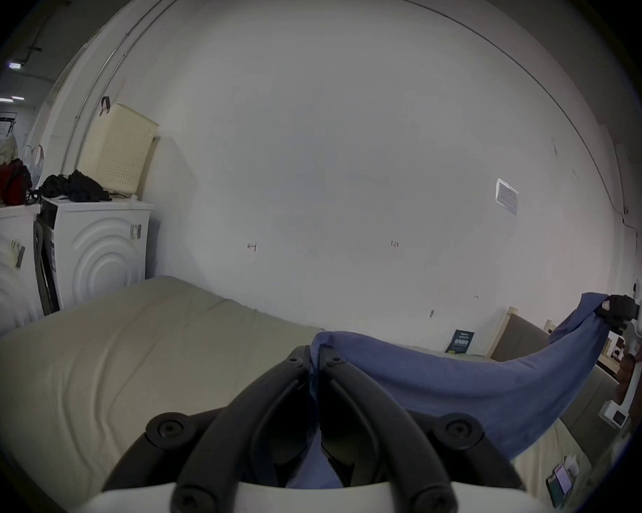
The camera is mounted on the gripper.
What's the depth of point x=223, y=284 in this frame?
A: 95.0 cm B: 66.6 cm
A: 95.0 cm
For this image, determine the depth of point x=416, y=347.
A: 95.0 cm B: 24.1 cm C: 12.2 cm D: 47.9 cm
A: 95.0 cm
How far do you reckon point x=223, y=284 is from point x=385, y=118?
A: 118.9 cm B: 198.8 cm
A: 118.9 cm
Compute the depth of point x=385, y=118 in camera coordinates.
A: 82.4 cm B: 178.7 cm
A: 82.4 cm
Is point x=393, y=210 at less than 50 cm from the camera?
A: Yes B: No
B: No
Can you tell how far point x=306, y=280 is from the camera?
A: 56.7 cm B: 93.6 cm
B: 93.6 cm
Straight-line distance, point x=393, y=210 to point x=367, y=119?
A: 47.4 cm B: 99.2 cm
A: 47.4 cm
